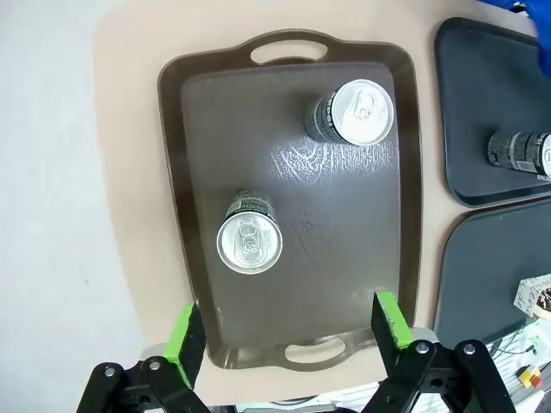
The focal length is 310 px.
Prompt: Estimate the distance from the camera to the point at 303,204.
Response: The z-distance from the camera to the point at 303,204 is 36.2cm.

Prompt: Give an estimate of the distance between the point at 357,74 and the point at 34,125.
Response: Measured in 3D, the distance from the point at 357,74 to the point at 34,125 is 44.3cm.

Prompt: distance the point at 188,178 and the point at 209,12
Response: The segment joining the point at 188,178 and the point at 209,12 has a length of 19.5cm.

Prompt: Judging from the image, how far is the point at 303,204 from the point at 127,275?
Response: The point at 303,204 and the point at 127,275 sit about 24.3cm from each other.

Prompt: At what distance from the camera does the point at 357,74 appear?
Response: Along the camera's viewing axis, the point at 357,74 is 33.1cm out.

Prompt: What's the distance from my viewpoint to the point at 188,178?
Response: From where the picture was taken, the point at 188,178 is about 34.2cm away.

